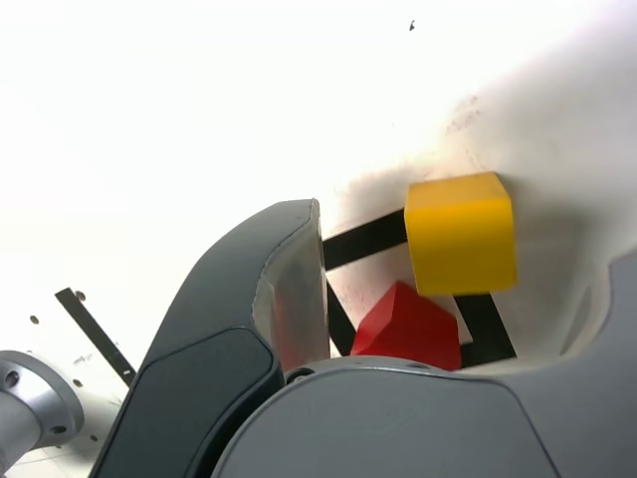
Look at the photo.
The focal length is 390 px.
The spot at pixel (282, 199) sits 21 cm from the camera.
The yellow cube at (461, 233) sits 16 cm from the camera.
The red cube at (407, 330) sits 18 cm from the camera.
The spot at pixel (415, 139) sits 18 cm from the camera.
The spot at pixel (456, 304) sits 21 cm from the camera.
The spot at pixel (607, 242) sits 18 cm from the camera.
